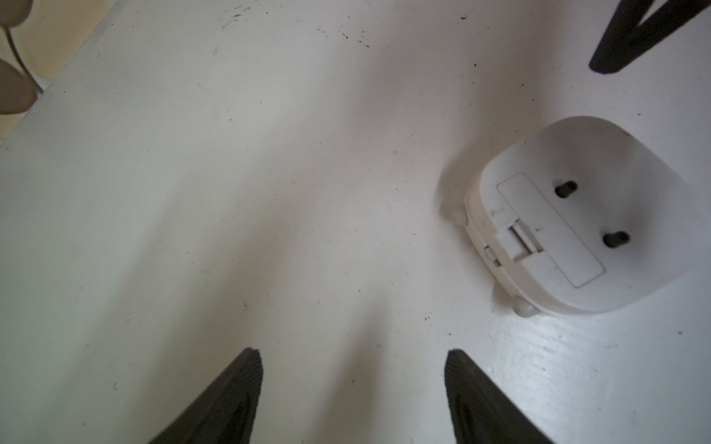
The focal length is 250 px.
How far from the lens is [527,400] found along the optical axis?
133 millimetres

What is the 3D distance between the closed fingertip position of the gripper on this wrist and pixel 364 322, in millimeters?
65

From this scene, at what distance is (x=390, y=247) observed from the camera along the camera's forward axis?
0.17 metres

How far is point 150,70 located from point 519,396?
1.411ft

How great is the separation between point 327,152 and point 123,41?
32.6 centimetres

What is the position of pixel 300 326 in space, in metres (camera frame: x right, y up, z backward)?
(-0.036, -0.066, -0.165)

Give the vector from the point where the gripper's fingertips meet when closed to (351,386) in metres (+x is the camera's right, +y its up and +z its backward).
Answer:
(-0.001, -0.043, -0.054)

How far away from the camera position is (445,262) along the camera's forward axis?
0.16 metres

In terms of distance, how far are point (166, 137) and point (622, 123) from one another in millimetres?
374

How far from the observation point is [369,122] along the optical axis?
204mm

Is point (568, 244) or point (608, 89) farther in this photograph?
point (608, 89)

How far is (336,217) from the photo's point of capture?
18.4 cm

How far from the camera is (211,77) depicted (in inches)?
10.12

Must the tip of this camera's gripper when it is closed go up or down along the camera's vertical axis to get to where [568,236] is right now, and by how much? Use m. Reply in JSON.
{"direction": "up", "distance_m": 0.043}

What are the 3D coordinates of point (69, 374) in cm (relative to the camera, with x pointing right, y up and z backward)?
(-21.2, -10.7, -18.4)

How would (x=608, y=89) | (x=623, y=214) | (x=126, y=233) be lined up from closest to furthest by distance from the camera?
(x=623, y=214) < (x=608, y=89) < (x=126, y=233)

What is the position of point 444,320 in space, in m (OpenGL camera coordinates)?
(0.055, -0.057, -0.151)

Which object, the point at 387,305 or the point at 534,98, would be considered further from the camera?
the point at 534,98

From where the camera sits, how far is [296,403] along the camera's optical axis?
152mm

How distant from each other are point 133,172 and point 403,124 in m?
0.25

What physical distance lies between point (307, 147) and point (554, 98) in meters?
0.19

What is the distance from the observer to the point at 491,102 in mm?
190

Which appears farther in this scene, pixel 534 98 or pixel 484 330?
pixel 534 98

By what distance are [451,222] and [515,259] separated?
48mm

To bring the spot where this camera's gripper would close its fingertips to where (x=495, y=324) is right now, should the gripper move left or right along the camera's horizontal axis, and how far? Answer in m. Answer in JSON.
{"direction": "right", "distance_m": 0.083}

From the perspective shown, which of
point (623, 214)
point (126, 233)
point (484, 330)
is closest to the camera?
point (623, 214)

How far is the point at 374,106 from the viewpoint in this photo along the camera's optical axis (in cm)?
20.8
